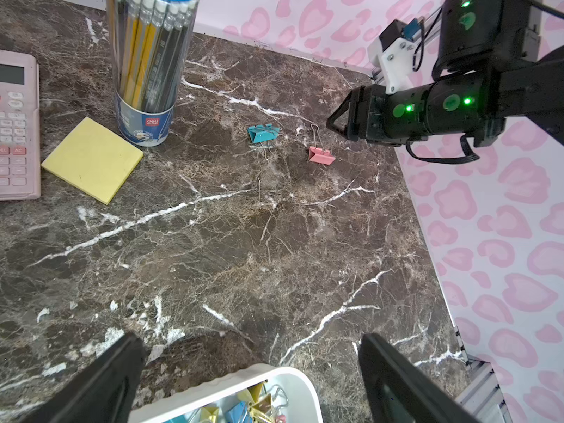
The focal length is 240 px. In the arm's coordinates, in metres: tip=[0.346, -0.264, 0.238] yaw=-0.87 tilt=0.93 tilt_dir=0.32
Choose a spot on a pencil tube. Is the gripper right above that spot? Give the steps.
Pencil tube: pixel (142, 81)
Where the gripper would land: (168, 321)
Offset right in the picture ~ -0.065 m
Offset up in the picture ~ 0.201 m
Picture right, in the arm's axes = (cos(yaw), sin(yaw)) = (cos(-0.87), sin(-0.87)) = (0.645, -0.764)
Picture up, in the arm's axes = (-sin(yaw), cos(yaw)) = (0.764, 0.645)
Move = offset right * picture right + offset up * picture up = -0.065 * (0.645, -0.764) + 0.201 * (0.764, 0.645) = (0.112, 0.179) m
Goal = tip + move = (0.346, -0.264) + (0.112, 0.179) = (0.458, -0.085) m
Length of the move = sqrt(0.112**2 + 0.179**2) = 0.211 m
Lined up (within 0.02 m)? 0.211 >= 0.02, so no
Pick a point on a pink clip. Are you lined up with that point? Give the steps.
Pink clip: pixel (320, 156)
Where the gripper would land: (168, 321)
Offset right in the picture ~ 0.240 m
Offset up in the picture ~ 0.262 m
Picture right, in the arm's axes = (cos(yaw), sin(yaw)) = (cos(-0.87), sin(-0.87)) = (0.645, -0.764)
Picture up, in the arm's axes = (-sin(yaw), cos(yaw)) = (0.764, 0.645)
Move = offset right * picture right + offset up * picture up = 0.240 * (0.645, -0.764) + 0.262 * (0.764, 0.645) = (0.355, -0.014) m
Goal = tip + move = (0.346, -0.264) + (0.355, -0.014) = (0.701, -0.278) m
Length of the move = sqrt(0.355**2 + (-0.014)**2) = 0.355 m
Lined up (within 0.02 m)? 0.355 >= 0.02, so no
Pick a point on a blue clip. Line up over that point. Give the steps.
Blue clip: pixel (262, 133)
Where the gripper would land: (168, 321)
Offset right in the picture ~ 0.113 m
Offset up in the picture ~ 0.267 m
Picture right, in the arm's axes = (cos(yaw), sin(yaw)) = (cos(-0.87), sin(-0.87)) = (0.645, -0.764)
Picture up, in the arm's axes = (-sin(yaw), cos(yaw)) = (0.764, 0.645)
Move = offset right * picture right + offset up * picture up = 0.113 * (0.645, -0.764) + 0.267 * (0.764, 0.645) = (0.277, 0.086) m
Goal = tip + move = (0.346, -0.264) + (0.277, 0.086) = (0.623, -0.178) m
Length of the move = sqrt(0.277**2 + 0.086**2) = 0.290 m
Lined up to begin with (within 0.02 m)? 0.290 >= 0.02, so no
